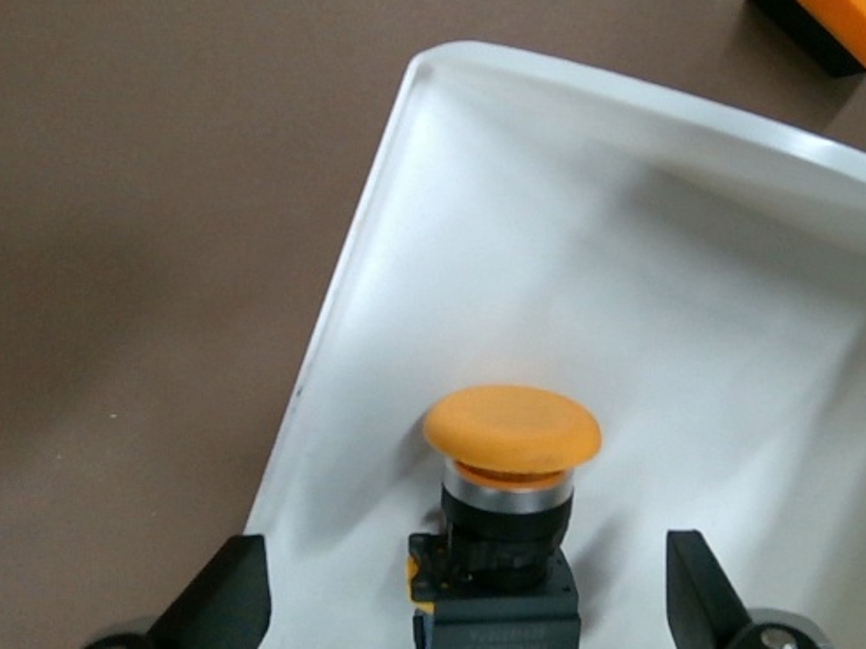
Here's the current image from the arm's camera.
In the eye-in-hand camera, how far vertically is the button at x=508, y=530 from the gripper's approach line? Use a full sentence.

In the wrist camera image, the vertical offset of the button at x=508, y=530 from the gripper's pointing line is 1.0 centimetres up.

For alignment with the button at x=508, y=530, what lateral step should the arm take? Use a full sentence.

The lateral shift required before the jaws line up with the button at x=508, y=530 is 1.0 centimetres to the right.

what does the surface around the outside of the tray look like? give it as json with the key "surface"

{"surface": "plain brown surface"}

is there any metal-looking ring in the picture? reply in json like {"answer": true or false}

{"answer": true}

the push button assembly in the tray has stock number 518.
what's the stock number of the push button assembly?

its stock number is 518.

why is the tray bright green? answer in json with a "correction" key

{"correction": "the tray isn't green, it's white"}

